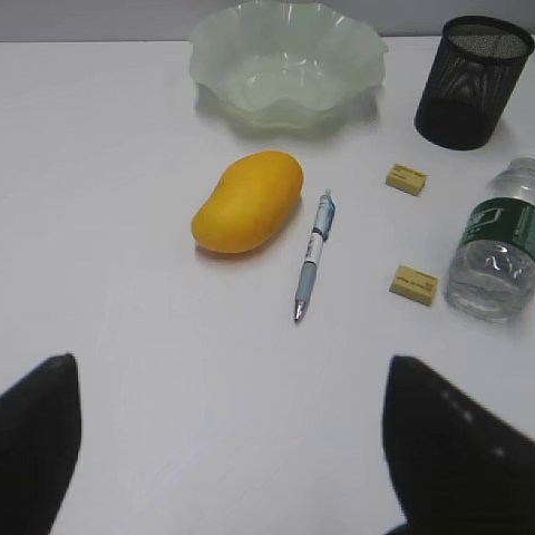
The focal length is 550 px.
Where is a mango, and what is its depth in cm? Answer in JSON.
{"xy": [255, 195], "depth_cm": 43.7}
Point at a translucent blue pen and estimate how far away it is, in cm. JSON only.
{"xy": [324, 214], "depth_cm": 48.3}
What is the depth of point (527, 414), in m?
0.375
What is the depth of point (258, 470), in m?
0.346
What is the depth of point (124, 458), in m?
0.349
